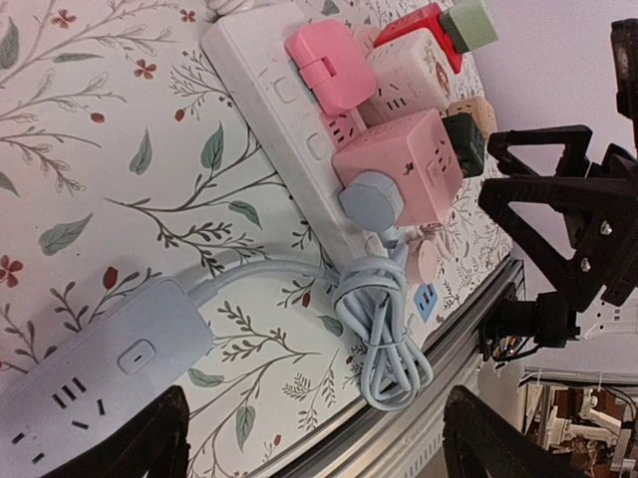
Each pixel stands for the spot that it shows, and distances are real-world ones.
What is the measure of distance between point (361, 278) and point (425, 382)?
160 mm

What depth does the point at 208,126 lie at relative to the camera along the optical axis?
194 mm

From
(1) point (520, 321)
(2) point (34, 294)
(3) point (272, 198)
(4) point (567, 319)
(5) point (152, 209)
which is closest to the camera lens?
(2) point (34, 294)

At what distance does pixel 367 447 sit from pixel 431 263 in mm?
181

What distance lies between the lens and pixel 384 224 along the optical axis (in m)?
0.203

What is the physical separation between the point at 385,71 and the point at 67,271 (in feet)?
0.782

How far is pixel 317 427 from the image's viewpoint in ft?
0.763

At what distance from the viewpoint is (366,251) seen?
0.774ft

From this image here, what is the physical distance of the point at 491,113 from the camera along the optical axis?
41.6 centimetres

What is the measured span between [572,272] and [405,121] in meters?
0.134

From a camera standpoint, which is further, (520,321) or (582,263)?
(520,321)

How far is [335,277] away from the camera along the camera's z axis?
21.5cm

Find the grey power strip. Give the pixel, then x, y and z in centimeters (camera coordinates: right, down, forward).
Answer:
(100, 368), at (-9.3, 5.8, 11.8)

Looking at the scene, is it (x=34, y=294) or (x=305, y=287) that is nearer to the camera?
(x=34, y=294)

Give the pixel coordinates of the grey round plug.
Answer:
[369,202]

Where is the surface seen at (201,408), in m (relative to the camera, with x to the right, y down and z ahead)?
(-0.068, 0.103, 0.175)

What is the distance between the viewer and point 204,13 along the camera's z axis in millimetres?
192

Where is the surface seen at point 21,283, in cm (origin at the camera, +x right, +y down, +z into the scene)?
(-13.9, 2.3, 11.7)

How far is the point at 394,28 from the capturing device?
0.268 metres
